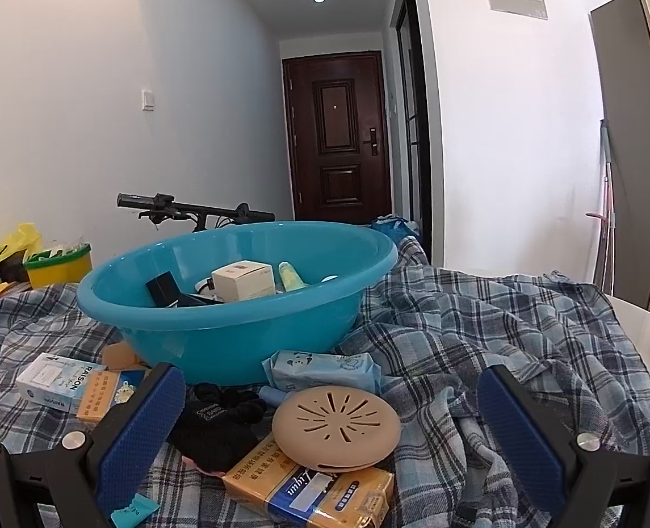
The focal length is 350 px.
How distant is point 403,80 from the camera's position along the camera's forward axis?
284.7 centimetres

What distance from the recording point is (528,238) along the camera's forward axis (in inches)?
59.90

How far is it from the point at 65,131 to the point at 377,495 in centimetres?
120.7

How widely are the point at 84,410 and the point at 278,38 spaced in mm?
4470

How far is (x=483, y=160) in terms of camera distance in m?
1.44

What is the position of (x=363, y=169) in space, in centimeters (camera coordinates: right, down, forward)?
(46.7, -114.7, 412.2)

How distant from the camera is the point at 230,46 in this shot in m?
2.14

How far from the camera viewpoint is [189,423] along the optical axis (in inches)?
7.75

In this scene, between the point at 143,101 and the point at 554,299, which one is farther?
the point at 143,101

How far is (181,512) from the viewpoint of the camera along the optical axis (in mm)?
158

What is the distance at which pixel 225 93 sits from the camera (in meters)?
2.15

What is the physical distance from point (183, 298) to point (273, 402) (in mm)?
192

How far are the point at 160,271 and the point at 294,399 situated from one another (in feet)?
1.05

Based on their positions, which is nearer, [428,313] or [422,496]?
[422,496]

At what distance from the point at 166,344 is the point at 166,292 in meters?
0.20

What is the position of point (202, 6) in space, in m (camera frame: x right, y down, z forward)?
(-0.761, -1.598, 1.637)

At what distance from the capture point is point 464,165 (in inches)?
57.42

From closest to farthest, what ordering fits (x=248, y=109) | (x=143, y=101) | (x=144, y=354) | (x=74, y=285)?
(x=144, y=354) → (x=74, y=285) → (x=143, y=101) → (x=248, y=109)

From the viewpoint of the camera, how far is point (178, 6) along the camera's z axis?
4.486 ft

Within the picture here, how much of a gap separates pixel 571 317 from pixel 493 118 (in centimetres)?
134.0

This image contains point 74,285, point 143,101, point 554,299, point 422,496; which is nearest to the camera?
point 422,496

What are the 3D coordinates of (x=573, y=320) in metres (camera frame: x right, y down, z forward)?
(0.300, 0.068, 0.342)

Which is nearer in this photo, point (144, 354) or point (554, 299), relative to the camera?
point (144, 354)
